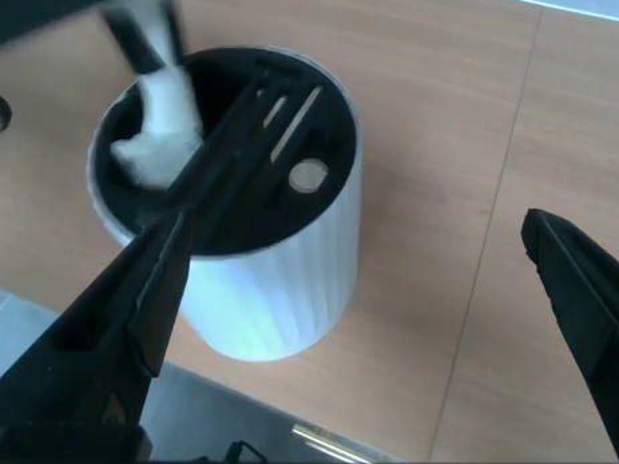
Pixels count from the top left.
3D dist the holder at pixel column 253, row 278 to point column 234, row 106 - 10.8 centimetres.
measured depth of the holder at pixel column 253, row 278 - 24.2 centimetres.
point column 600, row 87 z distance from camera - 52.5 centimetres.
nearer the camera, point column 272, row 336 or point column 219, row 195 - Point column 219, row 195.
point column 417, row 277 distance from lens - 41.1 centimetres.
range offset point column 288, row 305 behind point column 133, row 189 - 4.1 centimetres.
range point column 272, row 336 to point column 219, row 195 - 13.3 centimetres.
